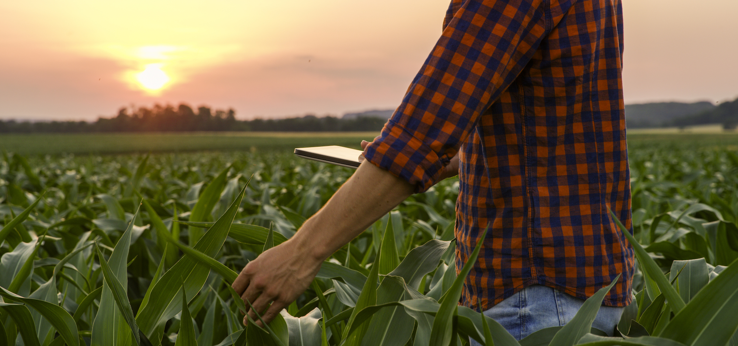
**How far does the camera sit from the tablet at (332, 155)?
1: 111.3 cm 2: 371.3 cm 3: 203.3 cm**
1

